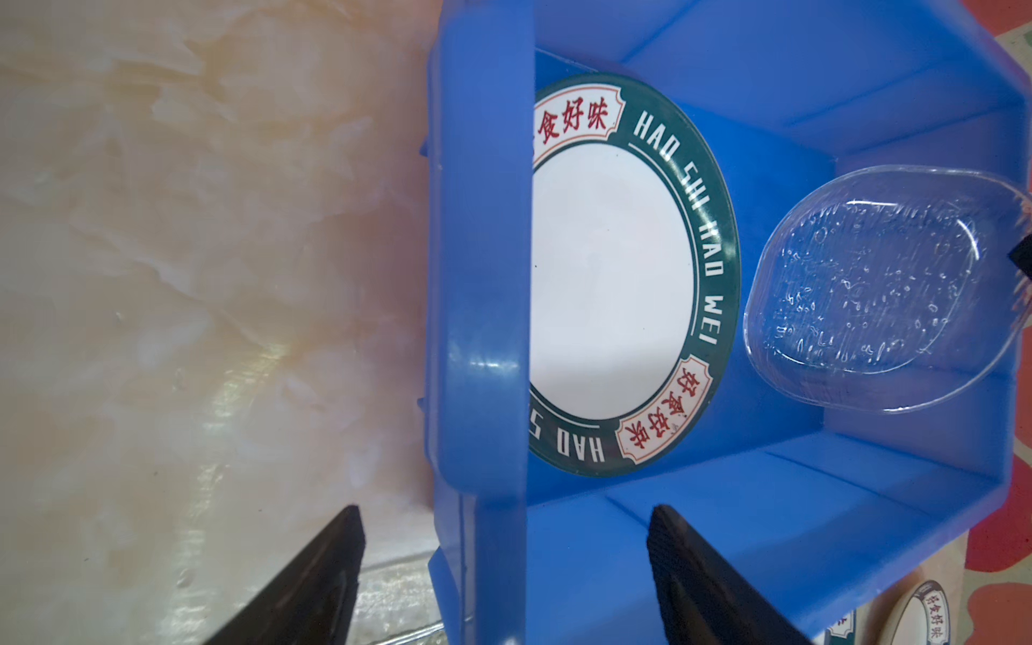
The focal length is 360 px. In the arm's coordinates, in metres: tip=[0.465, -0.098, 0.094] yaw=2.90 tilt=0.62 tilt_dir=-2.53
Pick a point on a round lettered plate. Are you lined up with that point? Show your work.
Round lettered plate: pixel (636, 274)
Spot straight below the gripper: (505, 524)
Error right in the picture ~ 0.108 m
Error up in the picture ~ 0.070 m
Picture right, in the arm's axes = (cos(yaw), sin(yaw)) = (cos(2.90), sin(2.90)) = (-0.971, 0.239)
Picture up, in the arm's axes = (-sin(yaw), cos(yaw)) = (-0.239, -0.971)
Move = error right * picture right + error up * picture up = 0.108 * (-0.971, 0.239) + 0.070 * (-0.239, -0.971) = (-0.122, -0.042) m
New position = tip + move = (0.465, -0.098) + (-0.122, -0.042) = (0.343, -0.140) m
Length of the move = sqrt((-0.122)**2 + (-0.042)**2) = 0.129 m
Lined up (within 0.02 m)? 0.129 >= 0.02, so no
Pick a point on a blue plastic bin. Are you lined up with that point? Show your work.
Blue plastic bin: pixel (815, 88)
Spot straight below the gripper: (505, 524)
Error right in the picture ~ 0.197 m
Error up in the picture ~ 0.164 m
Picture right, in the arm's axes = (cos(yaw), sin(yaw)) = (cos(2.90), sin(2.90)) = (-0.971, 0.239)
Picture up, in the arm's axes = (-sin(yaw), cos(yaw)) = (-0.239, -0.971)
Move = error right * picture right + error up * picture up = 0.197 * (-0.971, 0.239) + 0.164 * (-0.239, -0.971) = (-0.230, -0.112) m
New position = tip + move = (0.465, -0.098) + (-0.230, -0.112) = (0.235, -0.210) m
Length of the move = sqrt((-0.230)**2 + (-0.112)**2) = 0.256 m
Lined up (within 0.02 m)? 0.256 >= 0.02, so no
